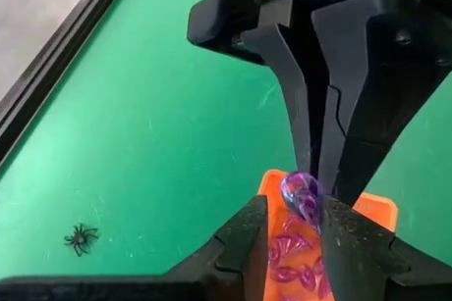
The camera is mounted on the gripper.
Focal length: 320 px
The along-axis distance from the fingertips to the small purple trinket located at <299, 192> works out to 1cm.
